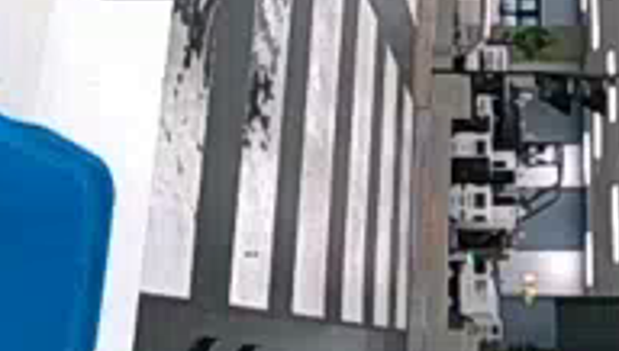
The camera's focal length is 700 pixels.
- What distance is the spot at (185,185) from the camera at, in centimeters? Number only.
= 239.9
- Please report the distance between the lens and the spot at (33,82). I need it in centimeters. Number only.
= 52.4
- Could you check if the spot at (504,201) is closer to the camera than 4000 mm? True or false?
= false
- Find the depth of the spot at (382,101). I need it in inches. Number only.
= 213.1
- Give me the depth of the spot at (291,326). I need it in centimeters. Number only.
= 339.1
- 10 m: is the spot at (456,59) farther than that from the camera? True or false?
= false
